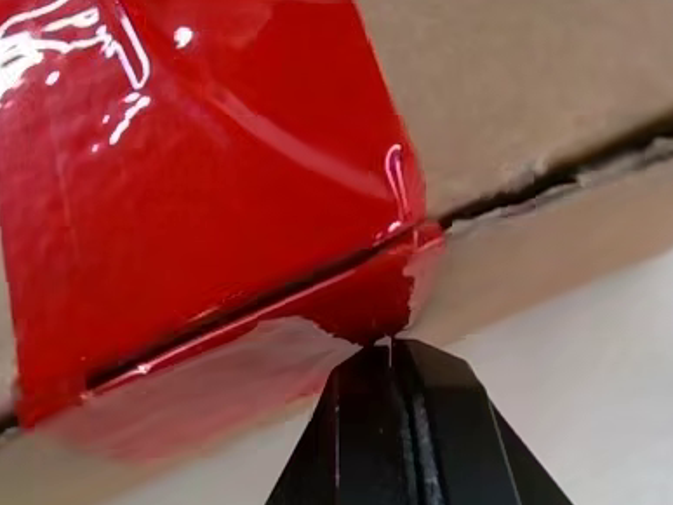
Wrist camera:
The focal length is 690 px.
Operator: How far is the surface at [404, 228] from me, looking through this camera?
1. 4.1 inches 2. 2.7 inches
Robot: 2
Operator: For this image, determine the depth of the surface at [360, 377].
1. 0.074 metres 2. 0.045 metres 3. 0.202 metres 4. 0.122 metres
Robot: 1
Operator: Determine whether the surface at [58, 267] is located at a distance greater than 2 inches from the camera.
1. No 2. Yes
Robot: 2
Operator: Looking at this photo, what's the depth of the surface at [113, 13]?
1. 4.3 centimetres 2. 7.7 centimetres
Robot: 2
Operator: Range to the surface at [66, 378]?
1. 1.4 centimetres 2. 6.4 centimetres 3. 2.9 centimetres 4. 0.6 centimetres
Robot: 2
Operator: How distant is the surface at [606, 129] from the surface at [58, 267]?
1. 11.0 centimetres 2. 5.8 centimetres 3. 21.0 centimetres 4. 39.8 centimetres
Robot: 2
